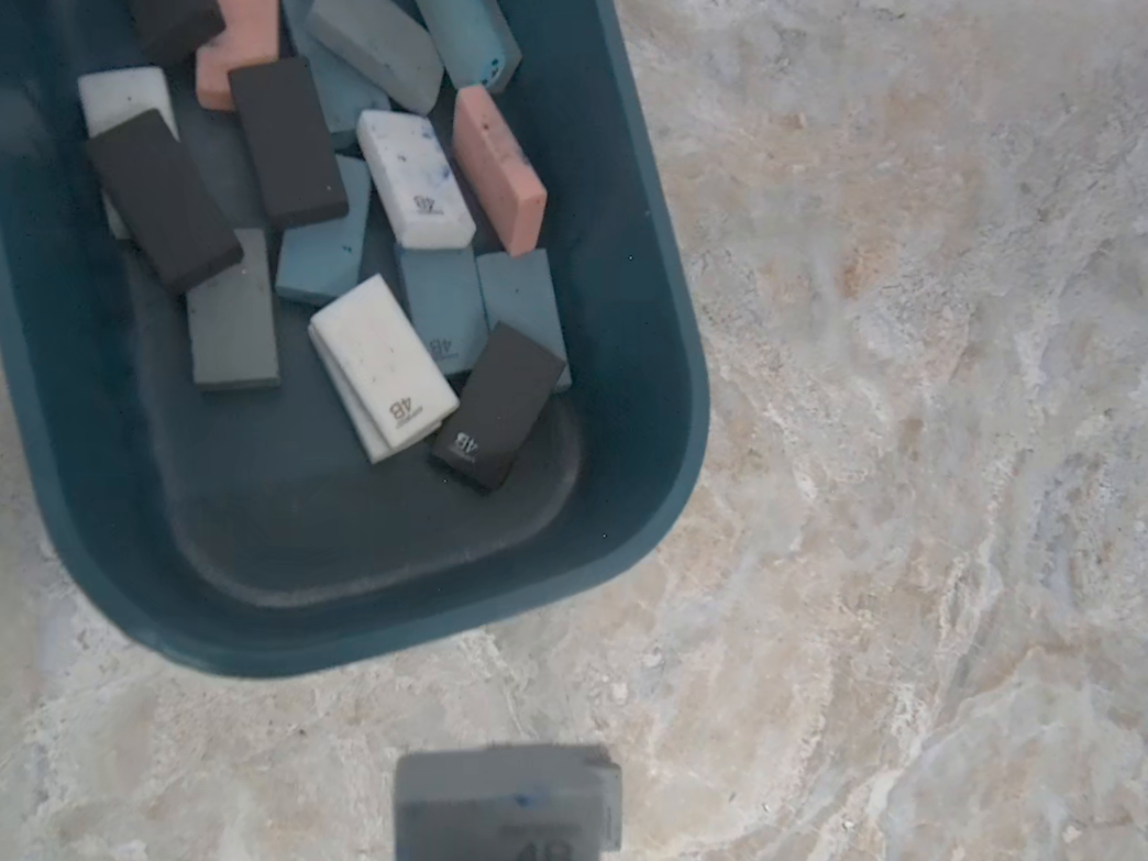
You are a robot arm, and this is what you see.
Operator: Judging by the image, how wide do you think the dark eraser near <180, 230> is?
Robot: 24 mm
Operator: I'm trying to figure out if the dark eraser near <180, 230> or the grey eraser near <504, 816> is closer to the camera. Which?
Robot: the grey eraser
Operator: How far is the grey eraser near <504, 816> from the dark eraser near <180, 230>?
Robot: 190 mm
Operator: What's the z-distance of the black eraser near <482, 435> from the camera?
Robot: 232 mm
